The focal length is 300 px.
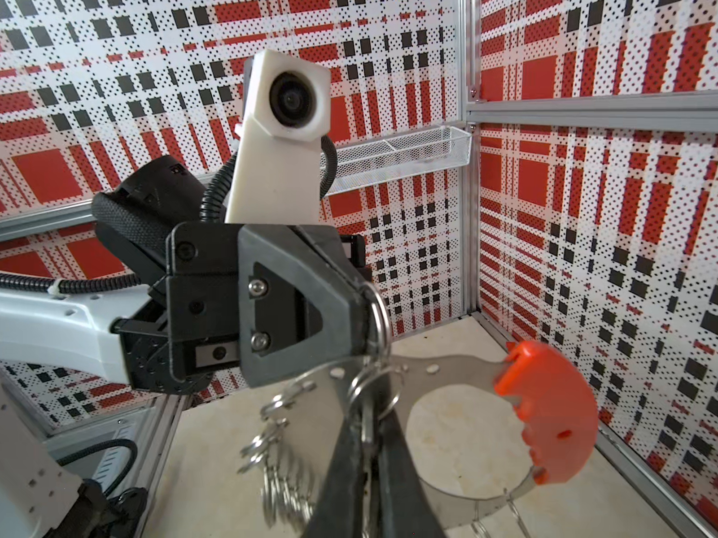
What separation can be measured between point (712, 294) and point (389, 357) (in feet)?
1.47

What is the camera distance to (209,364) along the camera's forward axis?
14.7 centimetres

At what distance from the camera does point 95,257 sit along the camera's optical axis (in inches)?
22.85

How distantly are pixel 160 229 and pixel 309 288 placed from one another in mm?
139

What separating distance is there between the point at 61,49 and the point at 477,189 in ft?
2.49

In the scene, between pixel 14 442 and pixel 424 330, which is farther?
pixel 424 330

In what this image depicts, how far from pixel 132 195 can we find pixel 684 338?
581 millimetres

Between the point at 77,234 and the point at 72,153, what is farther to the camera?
the point at 77,234

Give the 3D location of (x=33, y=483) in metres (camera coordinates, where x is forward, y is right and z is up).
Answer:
(0.343, -0.349, -0.216)

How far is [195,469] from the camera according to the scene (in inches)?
22.06

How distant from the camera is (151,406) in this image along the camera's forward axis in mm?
705

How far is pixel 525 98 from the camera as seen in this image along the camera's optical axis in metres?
0.49

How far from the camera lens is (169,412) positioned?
681 millimetres

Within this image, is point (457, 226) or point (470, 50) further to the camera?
point (457, 226)

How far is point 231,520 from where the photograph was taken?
0.48 metres

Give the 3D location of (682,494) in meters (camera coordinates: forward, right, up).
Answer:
(0.414, 0.457, -0.298)

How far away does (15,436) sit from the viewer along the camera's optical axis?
1.094 feet
